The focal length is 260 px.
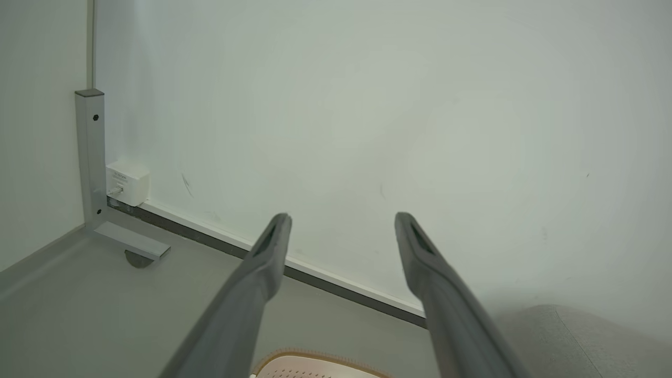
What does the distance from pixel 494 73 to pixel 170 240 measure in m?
0.90

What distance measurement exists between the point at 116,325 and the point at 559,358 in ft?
2.95

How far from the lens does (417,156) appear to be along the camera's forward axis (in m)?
0.59

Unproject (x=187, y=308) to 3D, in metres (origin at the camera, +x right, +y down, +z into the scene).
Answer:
(-0.344, 0.254, 0.590)

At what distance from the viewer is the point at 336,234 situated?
2.317 ft

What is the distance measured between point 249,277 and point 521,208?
0.72 metres

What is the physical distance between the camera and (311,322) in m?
0.69

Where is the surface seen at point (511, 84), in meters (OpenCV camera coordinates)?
(0.355, -0.233, 0.502)

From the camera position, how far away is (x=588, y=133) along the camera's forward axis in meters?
0.52

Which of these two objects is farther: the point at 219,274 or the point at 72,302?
the point at 219,274

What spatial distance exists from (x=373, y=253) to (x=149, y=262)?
579mm

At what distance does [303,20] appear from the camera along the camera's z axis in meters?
0.49

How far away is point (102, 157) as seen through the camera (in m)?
0.52

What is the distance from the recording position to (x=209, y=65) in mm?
549

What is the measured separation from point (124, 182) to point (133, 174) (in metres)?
0.03

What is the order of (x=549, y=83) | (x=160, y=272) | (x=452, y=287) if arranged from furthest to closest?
(x=160, y=272), (x=549, y=83), (x=452, y=287)

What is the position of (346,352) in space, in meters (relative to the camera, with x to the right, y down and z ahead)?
(0.029, 0.391, 0.649)

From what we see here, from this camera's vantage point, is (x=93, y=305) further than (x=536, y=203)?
No

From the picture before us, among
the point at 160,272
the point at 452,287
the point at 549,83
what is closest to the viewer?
the point at 452,287

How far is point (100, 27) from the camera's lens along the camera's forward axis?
0.53m

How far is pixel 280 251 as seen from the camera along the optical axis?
0.09 meters

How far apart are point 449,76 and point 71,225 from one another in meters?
0.86

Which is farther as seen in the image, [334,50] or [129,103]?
[129,103]
